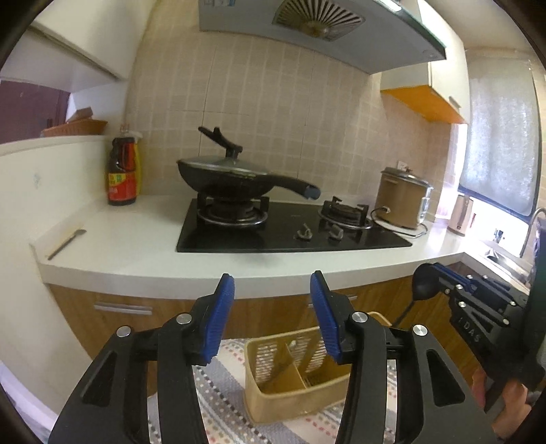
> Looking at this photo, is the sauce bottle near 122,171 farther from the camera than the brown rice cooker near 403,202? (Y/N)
N
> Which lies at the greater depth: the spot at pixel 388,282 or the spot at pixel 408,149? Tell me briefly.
The spot at pixel 408,149 is the more distant one.
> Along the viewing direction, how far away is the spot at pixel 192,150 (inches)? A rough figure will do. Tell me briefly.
It's 31 in away.
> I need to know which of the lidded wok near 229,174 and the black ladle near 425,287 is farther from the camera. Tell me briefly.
The lidded wok, by depth.
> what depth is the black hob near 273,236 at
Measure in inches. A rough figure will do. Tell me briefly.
Maybe 21 in.
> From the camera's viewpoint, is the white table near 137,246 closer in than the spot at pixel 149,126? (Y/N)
Y
